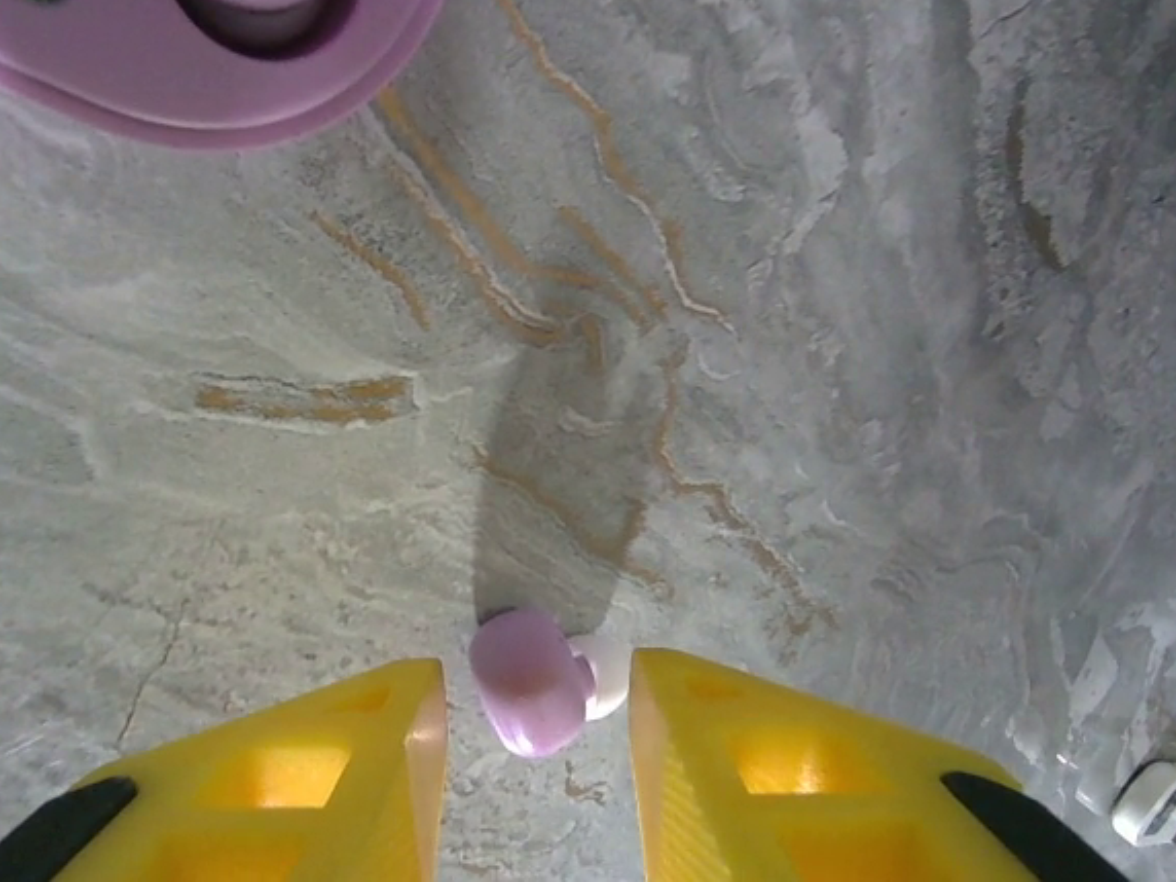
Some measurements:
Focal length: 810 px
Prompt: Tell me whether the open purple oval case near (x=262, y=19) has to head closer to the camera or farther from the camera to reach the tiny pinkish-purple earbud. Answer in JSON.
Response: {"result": "farther"}

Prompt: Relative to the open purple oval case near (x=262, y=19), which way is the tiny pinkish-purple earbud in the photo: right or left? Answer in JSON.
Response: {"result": "right"}

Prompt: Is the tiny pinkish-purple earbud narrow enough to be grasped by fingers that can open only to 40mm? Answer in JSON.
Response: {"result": true}

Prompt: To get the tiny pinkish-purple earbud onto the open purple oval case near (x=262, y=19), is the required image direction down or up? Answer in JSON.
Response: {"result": "up"}

